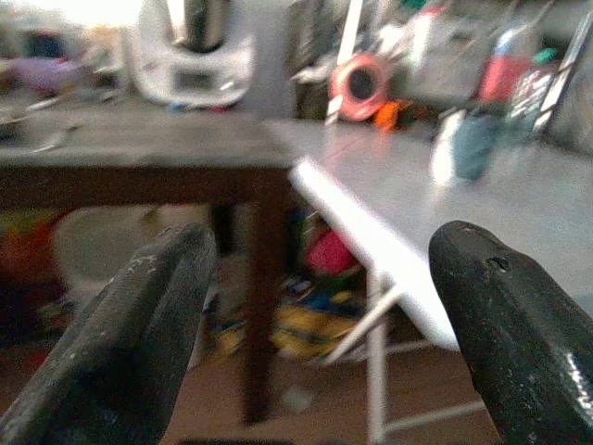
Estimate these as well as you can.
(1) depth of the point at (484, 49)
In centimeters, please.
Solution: Approximately 103.6 cm
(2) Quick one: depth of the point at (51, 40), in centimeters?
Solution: Approximately 99.2 cm
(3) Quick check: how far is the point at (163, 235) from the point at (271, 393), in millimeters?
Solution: Approximately 1046 mm
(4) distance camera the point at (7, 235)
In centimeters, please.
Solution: Approximately 100.3 cm
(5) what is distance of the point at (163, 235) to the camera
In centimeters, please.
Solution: Approximately 8.8 cm
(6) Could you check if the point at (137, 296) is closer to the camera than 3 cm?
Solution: No
